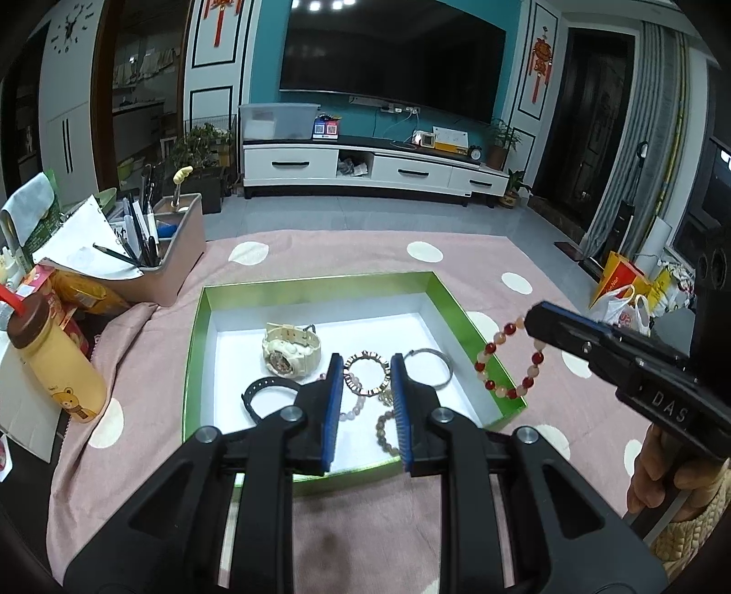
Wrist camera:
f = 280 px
<question>Is the surface at (225, 274) at a shallower depth than the surface at (278, 177)? Yes or no?</question>
<answer>yes</answer>
<question>Between the surface at (352, 125) and the surface at (502, 282), what's closest to the camera?</question>
<answer>the surface at (502, 282)</answer>
<question>Say how far the surface at (225, 274) is from the surface at (414, 87).</question>
<answer>1.98 metres</answer>
<question>The surface at (218, 410) is how far from the camera?</question>
<answer>0.23 metres</answer>
<question>Could you estimate how far the surface at (414, 87) is from the camera?</question>
<answer>1.62 metres</answer>
<question>What distance separates the surface at (502, 282) from the surface at (278, 177)?</question>
<answer>1.56 metres</answer>
<question>depth from camera for the surface at (321, 179)</question>
<answer>1.70 metres</answer>
